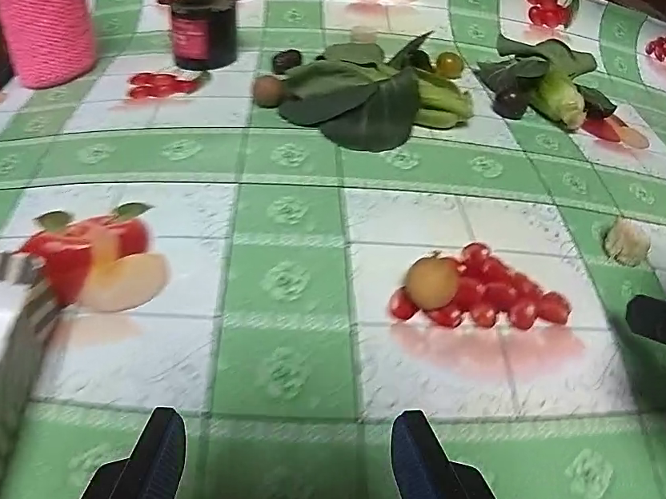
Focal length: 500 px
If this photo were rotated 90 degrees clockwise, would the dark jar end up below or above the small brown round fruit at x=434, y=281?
Above
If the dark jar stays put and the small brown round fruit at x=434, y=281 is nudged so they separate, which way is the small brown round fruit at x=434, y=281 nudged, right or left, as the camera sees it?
Right
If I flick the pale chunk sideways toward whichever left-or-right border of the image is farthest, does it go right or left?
Left
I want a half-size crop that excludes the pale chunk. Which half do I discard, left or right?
Right
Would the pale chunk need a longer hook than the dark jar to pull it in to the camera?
No
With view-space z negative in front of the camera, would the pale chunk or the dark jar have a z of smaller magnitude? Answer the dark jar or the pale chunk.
The pale chunk
